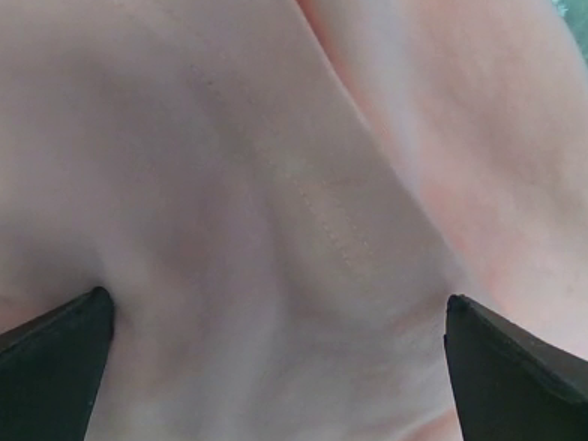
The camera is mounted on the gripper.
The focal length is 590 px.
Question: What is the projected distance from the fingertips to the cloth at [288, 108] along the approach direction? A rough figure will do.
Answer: Around 3 centimetres

